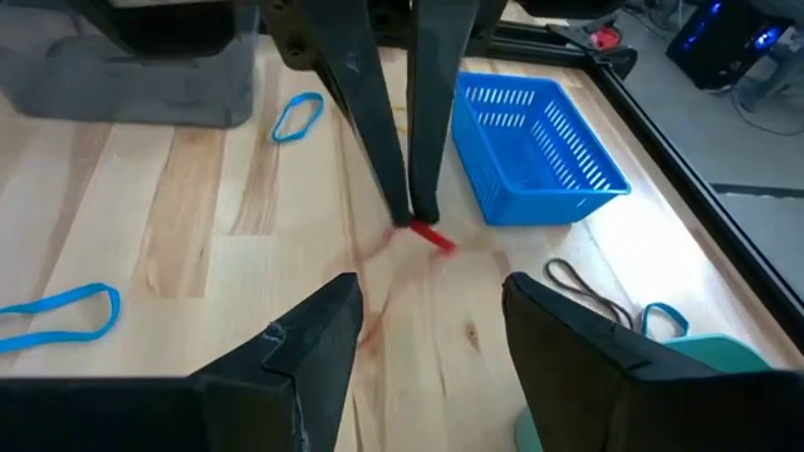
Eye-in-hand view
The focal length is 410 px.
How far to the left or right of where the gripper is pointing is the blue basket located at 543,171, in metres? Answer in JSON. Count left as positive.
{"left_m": -0.129}

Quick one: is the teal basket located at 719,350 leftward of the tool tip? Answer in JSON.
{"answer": false}

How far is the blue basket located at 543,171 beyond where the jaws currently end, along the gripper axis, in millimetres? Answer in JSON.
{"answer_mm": 295}

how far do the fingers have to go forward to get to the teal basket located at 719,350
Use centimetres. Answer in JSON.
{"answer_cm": 10.5}

